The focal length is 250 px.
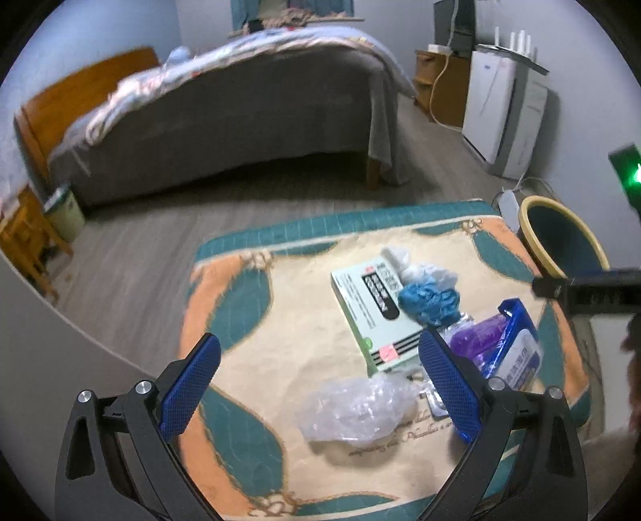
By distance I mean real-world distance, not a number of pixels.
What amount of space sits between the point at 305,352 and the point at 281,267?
0.119 meters

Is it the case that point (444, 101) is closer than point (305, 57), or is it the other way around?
point (305, 57)

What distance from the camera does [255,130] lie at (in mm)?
682

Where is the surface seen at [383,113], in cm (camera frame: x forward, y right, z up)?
(57.0, 17.1, 41.5)

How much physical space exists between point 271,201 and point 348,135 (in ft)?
1.117

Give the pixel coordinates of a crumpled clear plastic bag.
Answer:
(357, 411)

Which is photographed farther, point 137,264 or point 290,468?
point 137,264

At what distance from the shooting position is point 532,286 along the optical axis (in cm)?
25.8

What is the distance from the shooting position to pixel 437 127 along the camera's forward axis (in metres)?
1.269

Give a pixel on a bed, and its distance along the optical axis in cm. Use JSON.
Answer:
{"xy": [224, 116], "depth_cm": 64.9}

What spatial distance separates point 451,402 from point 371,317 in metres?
0.183

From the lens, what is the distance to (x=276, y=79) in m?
0.565

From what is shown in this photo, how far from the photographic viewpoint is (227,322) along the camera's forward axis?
0.910 ft

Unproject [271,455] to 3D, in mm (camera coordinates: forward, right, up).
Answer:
(181, -47, -183)

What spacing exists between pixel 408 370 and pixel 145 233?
991 millimetres

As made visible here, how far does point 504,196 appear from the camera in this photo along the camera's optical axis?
71.3 centimetres

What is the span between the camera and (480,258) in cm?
30.6

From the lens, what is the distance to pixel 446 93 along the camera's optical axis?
1128 millimetres

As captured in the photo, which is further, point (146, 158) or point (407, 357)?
point (146, 158)
